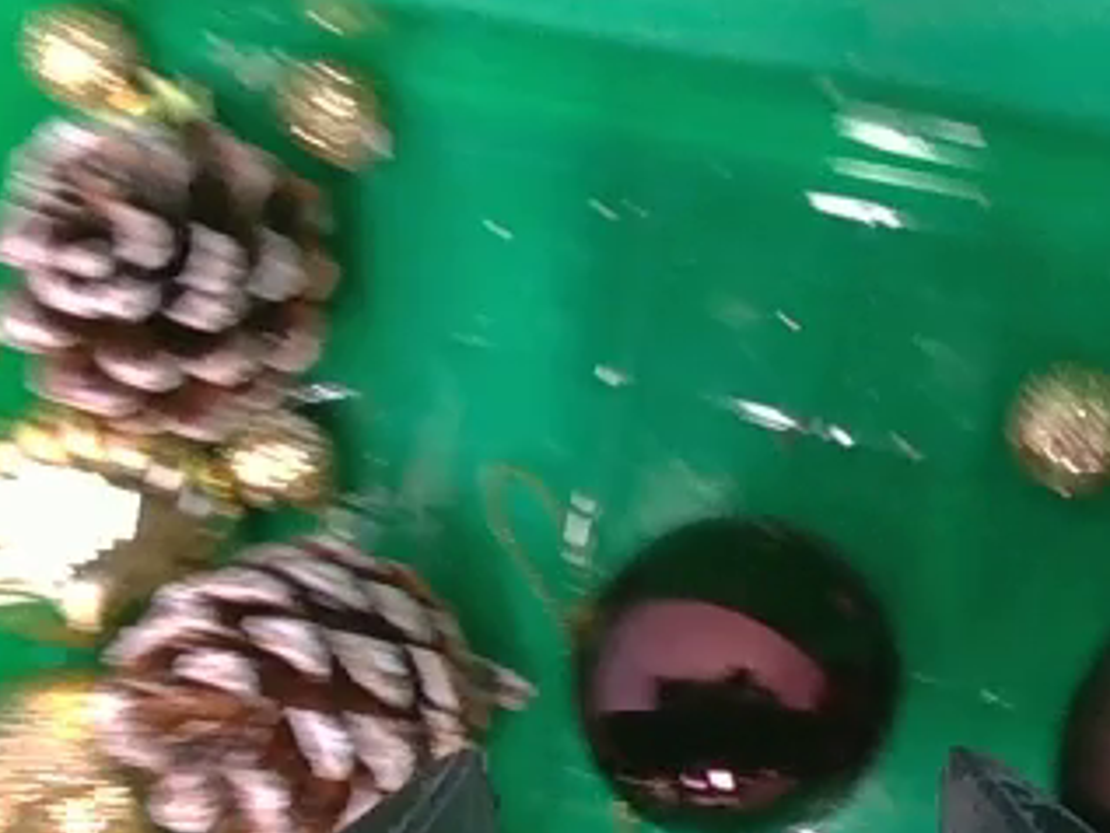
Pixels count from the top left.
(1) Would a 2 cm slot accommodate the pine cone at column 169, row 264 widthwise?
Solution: Nope.
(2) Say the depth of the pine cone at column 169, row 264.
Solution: 15.3 cm.
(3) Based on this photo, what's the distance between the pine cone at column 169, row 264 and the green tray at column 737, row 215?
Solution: 6.5 cm.
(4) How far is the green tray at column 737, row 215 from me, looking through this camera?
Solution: 16.0 cm.
